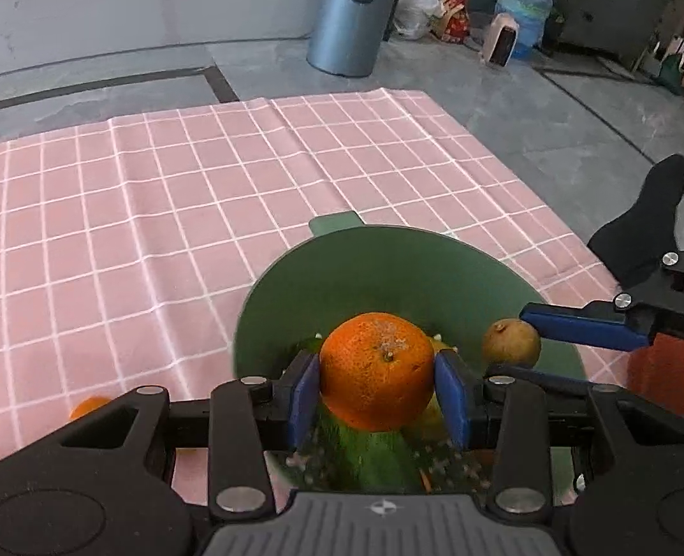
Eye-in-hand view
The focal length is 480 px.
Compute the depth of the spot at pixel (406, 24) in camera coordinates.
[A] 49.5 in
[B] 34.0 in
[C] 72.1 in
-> [C]
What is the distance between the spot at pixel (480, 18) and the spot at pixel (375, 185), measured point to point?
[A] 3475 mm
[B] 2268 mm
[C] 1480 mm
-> [B]
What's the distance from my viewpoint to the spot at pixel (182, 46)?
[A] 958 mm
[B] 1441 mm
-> [B]
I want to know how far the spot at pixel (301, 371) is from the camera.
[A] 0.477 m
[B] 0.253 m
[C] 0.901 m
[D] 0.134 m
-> [D]
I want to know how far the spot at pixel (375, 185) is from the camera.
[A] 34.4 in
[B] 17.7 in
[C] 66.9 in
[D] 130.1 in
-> [B]
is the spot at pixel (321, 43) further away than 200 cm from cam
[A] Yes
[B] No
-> [B]
